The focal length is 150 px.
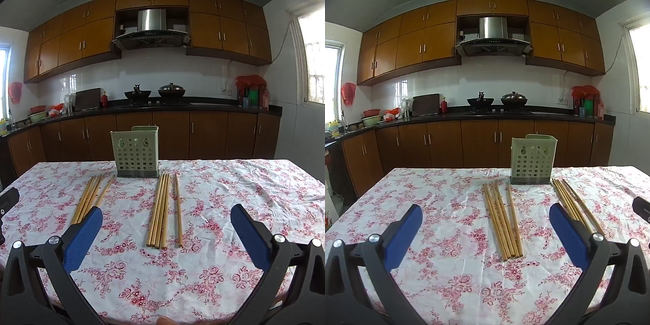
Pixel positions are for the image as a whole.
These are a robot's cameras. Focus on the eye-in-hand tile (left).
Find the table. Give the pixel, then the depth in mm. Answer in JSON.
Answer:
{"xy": [267, 200], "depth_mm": 317}

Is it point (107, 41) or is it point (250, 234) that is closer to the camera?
point (250, 234)

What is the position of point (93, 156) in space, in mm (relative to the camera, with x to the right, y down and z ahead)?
(-797, -65, 1664)

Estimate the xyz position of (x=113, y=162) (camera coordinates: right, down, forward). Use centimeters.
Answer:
(-18.5, -0.1, 56.8)

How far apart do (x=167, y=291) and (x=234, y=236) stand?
0.157 meters

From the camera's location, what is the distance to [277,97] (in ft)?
4.650

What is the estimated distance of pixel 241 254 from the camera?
201mm

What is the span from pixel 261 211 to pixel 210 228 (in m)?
0.136

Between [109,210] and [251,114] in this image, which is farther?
[251,114]

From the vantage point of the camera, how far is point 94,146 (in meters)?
1.614

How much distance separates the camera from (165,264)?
0.664ft

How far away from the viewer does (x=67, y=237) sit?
66 mm

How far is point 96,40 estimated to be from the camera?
128.4 cm

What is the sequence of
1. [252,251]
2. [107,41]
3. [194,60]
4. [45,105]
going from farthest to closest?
[45,105], [194,60], [107,41], [252,251]

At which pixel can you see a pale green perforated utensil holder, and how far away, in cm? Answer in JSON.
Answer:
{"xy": [137, 155], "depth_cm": 43.3}

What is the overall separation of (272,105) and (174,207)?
197.4 centimetres

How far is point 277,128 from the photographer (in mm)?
1474

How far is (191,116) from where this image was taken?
148.4 cm

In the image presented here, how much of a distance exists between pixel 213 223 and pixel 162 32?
1779 millimetres
